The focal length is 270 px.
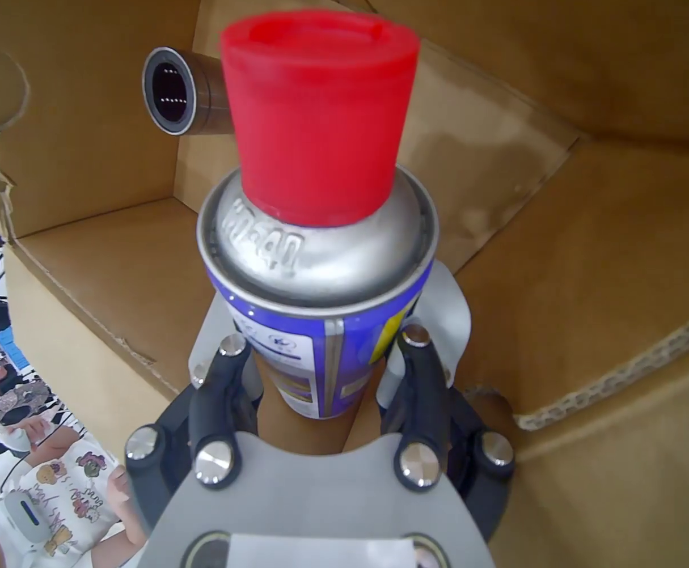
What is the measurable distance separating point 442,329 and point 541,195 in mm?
134

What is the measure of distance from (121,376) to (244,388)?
14.8cm

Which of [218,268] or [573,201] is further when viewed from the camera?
[573,201]

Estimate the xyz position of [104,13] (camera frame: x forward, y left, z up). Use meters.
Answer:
(0.146, 0.158, 0.179)

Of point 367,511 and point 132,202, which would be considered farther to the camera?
point 132,202

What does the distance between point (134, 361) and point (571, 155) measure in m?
0.307

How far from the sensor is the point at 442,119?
0.174 m

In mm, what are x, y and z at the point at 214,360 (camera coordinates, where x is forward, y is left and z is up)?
(84, 42, -25)

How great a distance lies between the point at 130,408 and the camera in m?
0.176

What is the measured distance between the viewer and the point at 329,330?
6.8cm

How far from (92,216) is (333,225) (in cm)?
29.0

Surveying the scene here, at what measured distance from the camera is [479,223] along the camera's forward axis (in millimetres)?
200

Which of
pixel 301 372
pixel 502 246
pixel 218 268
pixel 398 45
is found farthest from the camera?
pixel 502 246

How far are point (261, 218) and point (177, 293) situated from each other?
0.195 metres

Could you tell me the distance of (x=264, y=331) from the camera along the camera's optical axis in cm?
7.3

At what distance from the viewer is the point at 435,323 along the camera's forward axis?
9.7cm

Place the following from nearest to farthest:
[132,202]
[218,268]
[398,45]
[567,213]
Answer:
[398,45], [218,268], [567,213], [132,202]

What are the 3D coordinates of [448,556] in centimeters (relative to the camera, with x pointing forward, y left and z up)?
(4.7, -1.9, -5.0)

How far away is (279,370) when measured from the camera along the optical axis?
0.312ft

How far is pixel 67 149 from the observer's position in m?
0.179

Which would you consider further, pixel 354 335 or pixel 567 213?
pixel 567 213

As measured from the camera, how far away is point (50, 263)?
17.9 cm

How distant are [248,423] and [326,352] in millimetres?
35
